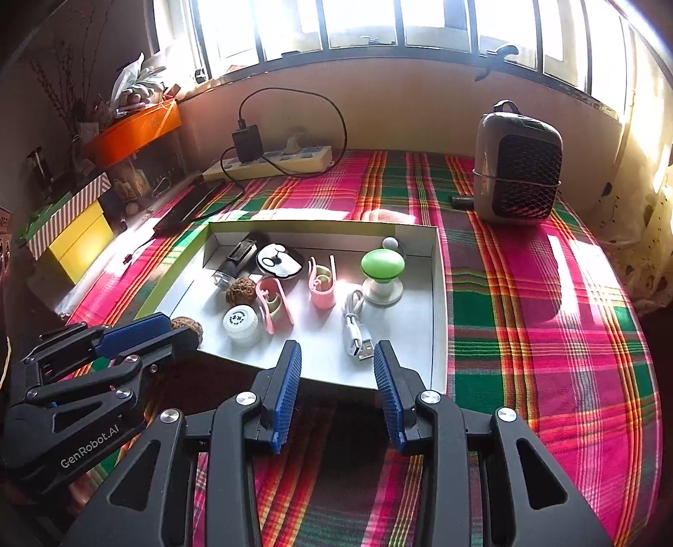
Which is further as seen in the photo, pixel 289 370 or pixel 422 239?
pixel 422 239

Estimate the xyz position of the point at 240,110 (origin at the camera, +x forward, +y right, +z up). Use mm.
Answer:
(466, -209, 361)

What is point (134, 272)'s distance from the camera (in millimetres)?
288

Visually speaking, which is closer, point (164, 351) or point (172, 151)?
point (164, 351)

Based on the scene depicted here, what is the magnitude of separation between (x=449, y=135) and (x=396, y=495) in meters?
0.539

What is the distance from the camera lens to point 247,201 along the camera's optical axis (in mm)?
370

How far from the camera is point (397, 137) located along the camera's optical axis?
0.454 metres

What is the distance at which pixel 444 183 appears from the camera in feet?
1.166

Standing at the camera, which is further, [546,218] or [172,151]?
[172,151]

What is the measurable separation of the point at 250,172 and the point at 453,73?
419mm

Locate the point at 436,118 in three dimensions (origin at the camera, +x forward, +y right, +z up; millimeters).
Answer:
(405, 189, 296)

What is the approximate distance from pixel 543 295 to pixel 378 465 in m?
0.205

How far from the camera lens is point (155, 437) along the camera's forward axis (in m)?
0.051

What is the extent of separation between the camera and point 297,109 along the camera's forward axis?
452 mm

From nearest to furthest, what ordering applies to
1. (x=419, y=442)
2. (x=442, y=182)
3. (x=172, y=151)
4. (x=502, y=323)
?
(x=419, y=442) → (x=502, y=323) → (x=442, y=182) → (x=172, y=151)

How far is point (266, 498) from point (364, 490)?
59 mm

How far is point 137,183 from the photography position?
423 mm

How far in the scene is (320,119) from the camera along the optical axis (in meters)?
0.460

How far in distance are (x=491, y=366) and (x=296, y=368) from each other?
0.138 meters

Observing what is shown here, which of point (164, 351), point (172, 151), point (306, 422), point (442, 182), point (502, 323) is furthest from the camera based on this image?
point (172, 151)

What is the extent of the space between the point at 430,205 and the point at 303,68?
372 millimetres

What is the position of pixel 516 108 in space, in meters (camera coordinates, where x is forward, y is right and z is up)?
(0.214, 0.220, 0.205)

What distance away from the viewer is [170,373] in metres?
0.174
